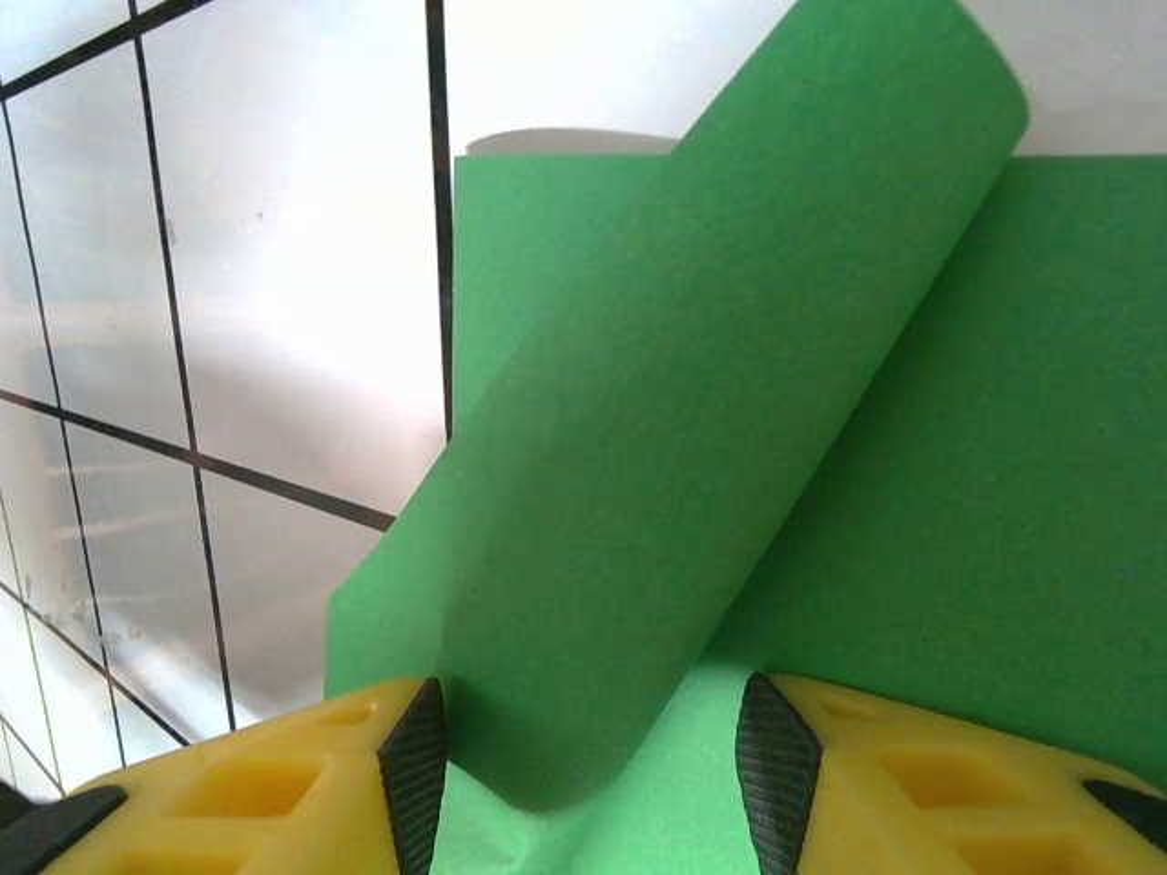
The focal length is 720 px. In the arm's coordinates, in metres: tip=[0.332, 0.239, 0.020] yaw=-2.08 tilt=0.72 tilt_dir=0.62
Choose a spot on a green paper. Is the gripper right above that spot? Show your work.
Green paper: at (597, 511)
Spot straight below the gripper: (598, 711)
Error right in the picture ≈ 0.005 m
Error up in the picture ≈ 0.029 m
Picture right, in the arm's axes = (cos(yaw), sin(yaw)) = (cos(-2.08), sin(-2.08)) = (-0.487, -0.873)
Picture up, in the arm's axes = (-sin(yaw), cos(yaw)) = (0.873, -0.487)
Move = error right × picture right + error up × picture up = 0.005 × (-0.487, -0.873) + 0.029 × (0.873, -0.487) = (0.023, -0.018) m
Target = tip + move = (0.332, 0.239) + (0.023, -0.018) = (0.355, 0.221) m
Length of the move = √(0.023² + (-0.018)²) = 0.029 m
Lined up (within 0.02 m)? 0.029 ≥ 0.02, so no
